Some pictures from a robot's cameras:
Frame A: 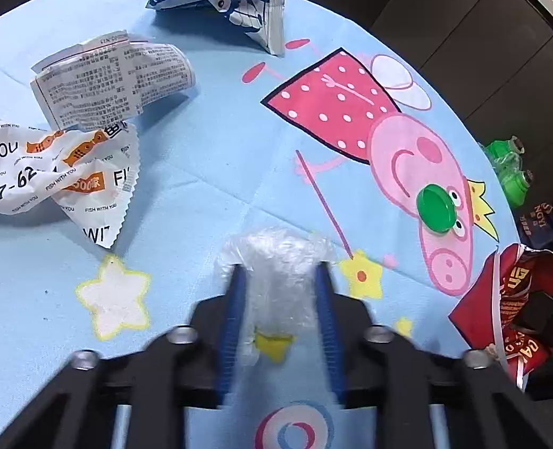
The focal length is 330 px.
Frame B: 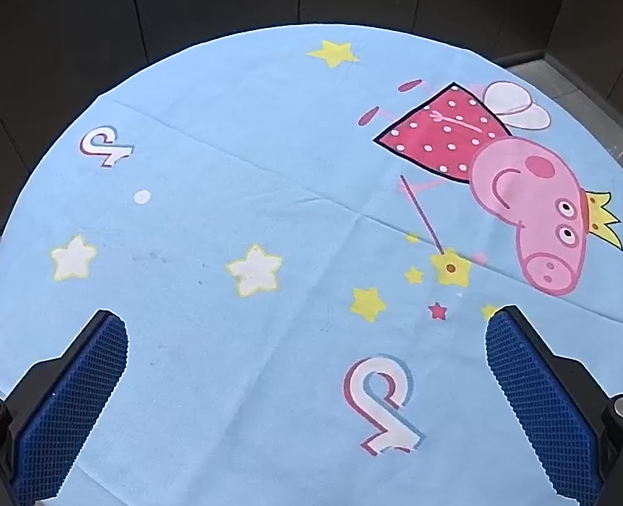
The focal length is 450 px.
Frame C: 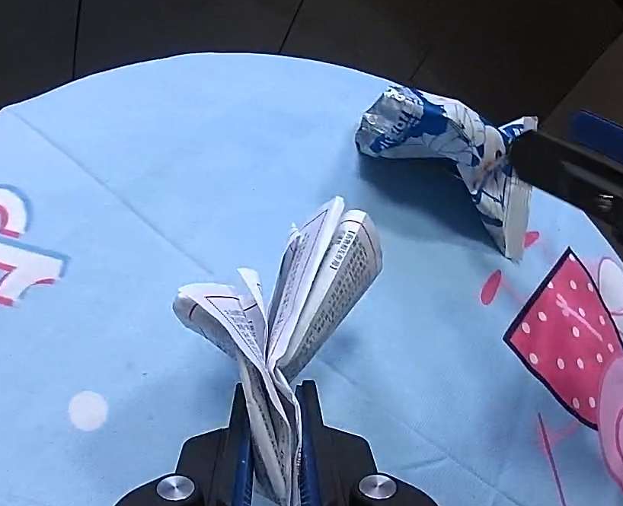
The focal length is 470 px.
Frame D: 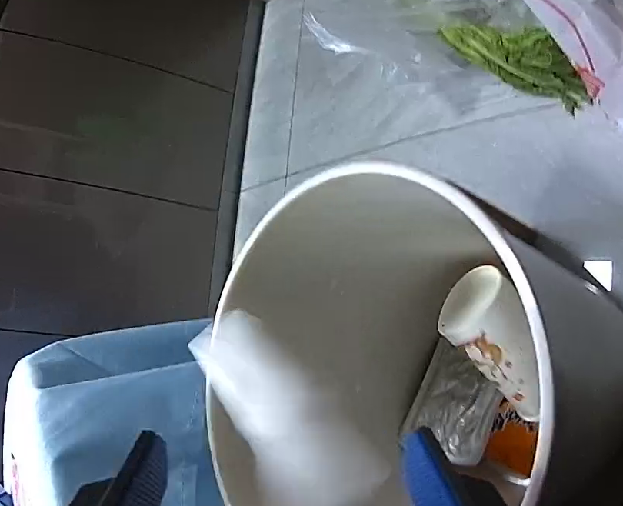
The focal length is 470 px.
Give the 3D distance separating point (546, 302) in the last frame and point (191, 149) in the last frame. 1110 millimetres.
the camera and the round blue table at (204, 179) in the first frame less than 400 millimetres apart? Yes.
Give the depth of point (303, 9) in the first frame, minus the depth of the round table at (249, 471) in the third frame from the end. 54 millimetres.
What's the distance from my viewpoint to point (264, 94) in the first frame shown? 217 millimetres.
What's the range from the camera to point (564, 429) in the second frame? 76 millimetres.
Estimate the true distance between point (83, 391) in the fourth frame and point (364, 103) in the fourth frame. 803 millimetres.
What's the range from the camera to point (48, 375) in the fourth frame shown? 281 millimetres.
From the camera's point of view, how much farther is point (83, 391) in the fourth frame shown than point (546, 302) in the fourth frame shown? 118 millimetres.
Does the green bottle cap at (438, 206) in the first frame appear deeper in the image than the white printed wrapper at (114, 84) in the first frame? Yes.
